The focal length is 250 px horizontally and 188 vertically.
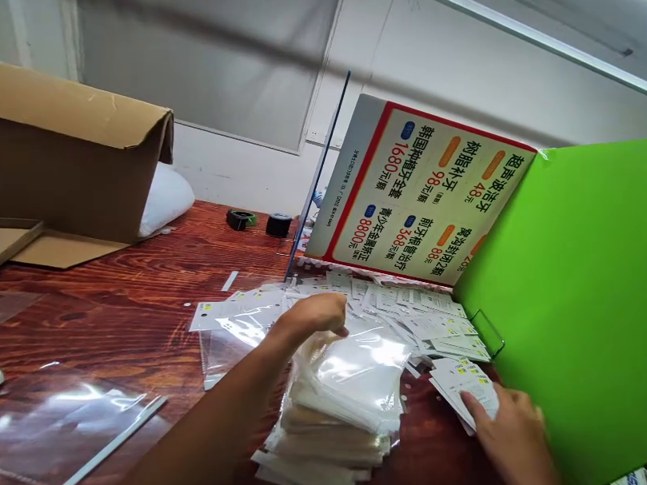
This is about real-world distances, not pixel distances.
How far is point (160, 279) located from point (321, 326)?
1.600 feet

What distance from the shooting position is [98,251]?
69.9cm

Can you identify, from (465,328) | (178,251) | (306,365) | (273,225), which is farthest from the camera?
(273,225)

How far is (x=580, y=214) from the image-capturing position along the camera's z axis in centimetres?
48.1

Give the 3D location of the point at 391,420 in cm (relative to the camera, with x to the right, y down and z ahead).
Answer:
(7.9, 27.3, 27.8)

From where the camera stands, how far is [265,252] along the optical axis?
89.5cm

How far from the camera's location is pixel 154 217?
787 millimetres

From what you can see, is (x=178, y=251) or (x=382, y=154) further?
(x=178, y=251)

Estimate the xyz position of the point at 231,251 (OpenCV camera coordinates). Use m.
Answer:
(-0.270, 0.039, 0.841)

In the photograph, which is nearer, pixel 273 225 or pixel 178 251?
pixel 178 251

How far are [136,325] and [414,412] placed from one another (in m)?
0.498

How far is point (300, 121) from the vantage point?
5.862 ft

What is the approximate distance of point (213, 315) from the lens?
0.532 meters

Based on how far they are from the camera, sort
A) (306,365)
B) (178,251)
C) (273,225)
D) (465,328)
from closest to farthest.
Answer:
(306,365) → (465,328) → (178,251) → (273,225)

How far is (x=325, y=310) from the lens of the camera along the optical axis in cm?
31.5

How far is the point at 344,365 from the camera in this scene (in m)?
0.336

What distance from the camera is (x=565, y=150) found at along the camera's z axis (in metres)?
0.496

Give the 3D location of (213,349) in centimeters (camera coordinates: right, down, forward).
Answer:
(-17.3, 23.3, 45.1)

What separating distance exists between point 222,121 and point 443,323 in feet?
6.717

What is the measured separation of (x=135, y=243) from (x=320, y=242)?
494mm

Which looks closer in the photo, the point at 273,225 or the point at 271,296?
the point at 271,296

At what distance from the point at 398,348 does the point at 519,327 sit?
0.323m

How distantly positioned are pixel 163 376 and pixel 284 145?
72.34 inches
